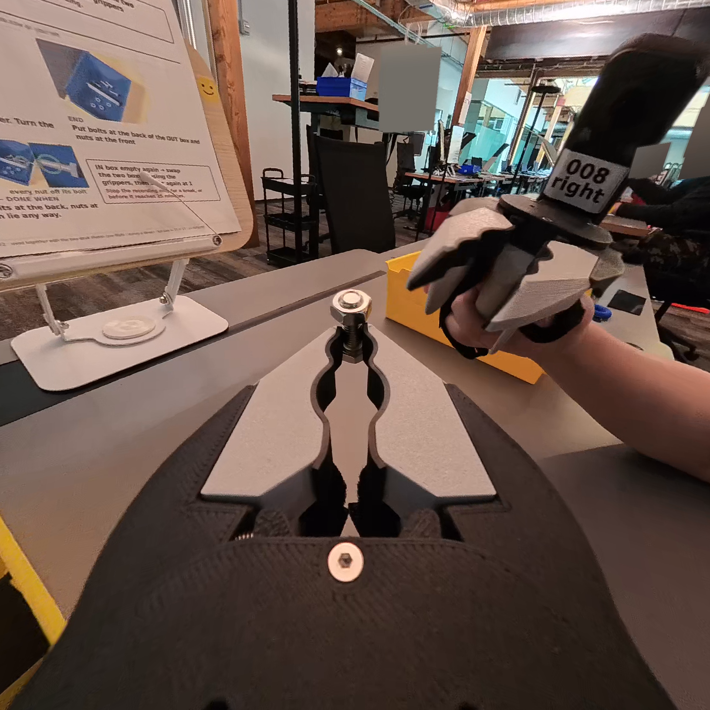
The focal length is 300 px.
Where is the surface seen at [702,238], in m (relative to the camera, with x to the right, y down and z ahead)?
(1.731, -0.581, 1.482)

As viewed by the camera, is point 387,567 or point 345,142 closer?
point 387,567

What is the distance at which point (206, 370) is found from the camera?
0.381m

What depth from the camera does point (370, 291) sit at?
656mm

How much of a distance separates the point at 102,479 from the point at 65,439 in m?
0.069

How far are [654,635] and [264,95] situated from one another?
599.9cm

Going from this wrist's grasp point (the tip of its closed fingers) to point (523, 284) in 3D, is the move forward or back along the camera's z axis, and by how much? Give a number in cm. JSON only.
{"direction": "back", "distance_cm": 3.1}

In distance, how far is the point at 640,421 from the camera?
281 millimetres

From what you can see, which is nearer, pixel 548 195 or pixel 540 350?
pixel 548 195

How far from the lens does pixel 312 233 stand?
2.640 m

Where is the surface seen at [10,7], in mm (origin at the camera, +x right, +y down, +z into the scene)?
(-282, -285, 244)

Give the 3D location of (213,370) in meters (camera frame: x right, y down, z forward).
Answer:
(-0.181, 0.020, 0.383)

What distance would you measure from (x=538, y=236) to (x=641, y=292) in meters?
1.105

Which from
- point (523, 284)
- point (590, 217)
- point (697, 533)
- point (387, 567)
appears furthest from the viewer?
point (697, 533)

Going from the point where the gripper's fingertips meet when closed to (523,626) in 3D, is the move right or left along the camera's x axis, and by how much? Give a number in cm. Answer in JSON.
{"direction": "right", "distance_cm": 2.5}

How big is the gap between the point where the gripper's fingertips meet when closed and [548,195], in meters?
0.181

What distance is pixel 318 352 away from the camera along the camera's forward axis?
11.2 cm

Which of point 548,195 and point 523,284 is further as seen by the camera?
point 548,195

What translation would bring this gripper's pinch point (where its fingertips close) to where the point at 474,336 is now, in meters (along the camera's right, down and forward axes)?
(0.089, 0.001, 0.068)

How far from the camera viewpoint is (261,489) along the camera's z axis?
0.065 m

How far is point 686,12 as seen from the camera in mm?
3686

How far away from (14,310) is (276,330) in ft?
7.417

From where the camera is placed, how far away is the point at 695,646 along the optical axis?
0.202 m

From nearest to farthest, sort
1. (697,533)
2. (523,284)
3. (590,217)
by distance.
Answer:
(523,284)
(590,217)
(697,533)

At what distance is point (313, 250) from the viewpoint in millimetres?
2746

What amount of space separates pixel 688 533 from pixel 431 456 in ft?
1.206

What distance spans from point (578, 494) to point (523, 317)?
270 millimetres
